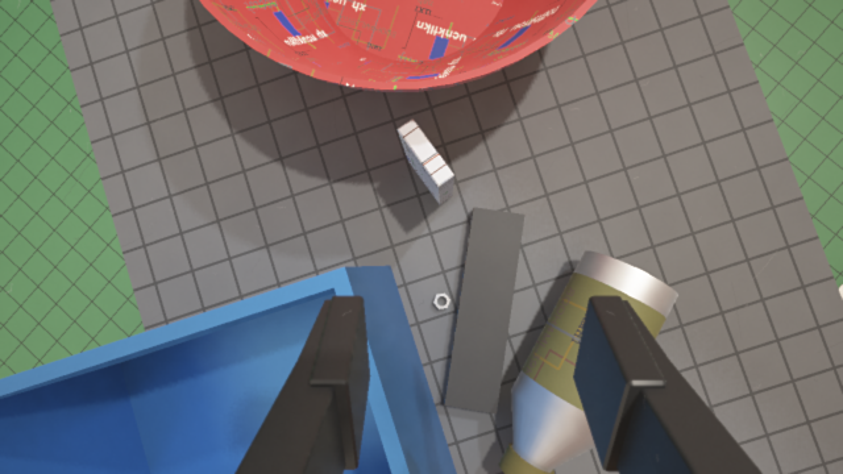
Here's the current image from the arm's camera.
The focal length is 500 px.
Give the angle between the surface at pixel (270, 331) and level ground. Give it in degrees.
0°
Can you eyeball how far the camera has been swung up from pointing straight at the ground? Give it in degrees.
4°
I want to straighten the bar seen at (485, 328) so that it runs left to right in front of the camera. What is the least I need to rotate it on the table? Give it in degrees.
81°
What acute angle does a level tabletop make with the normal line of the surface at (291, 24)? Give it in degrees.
29°
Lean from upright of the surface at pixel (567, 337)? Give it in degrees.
44°
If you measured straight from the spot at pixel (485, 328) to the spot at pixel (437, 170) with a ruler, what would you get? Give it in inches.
5in
